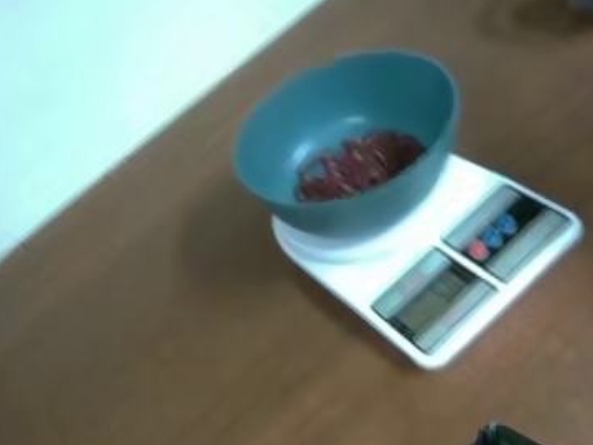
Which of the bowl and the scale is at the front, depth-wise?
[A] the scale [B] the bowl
[A] the scale

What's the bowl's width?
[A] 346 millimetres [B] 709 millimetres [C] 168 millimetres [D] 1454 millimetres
[C] 168 millimetres

